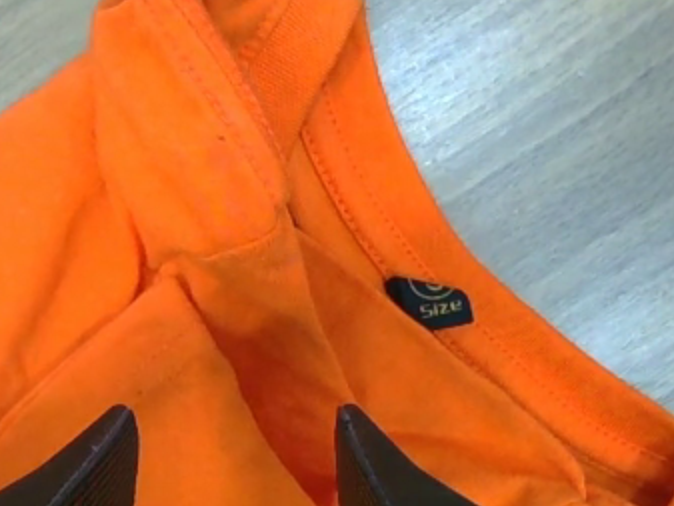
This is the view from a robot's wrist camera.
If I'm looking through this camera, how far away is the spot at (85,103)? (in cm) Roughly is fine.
18 centimetres.

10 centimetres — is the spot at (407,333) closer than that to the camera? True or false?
False.

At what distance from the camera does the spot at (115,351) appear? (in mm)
182 millimetres.

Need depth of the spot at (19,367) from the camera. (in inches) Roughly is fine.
8 inches.

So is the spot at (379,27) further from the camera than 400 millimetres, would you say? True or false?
False.

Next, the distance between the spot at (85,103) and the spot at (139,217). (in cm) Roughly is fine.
3 centimetres.

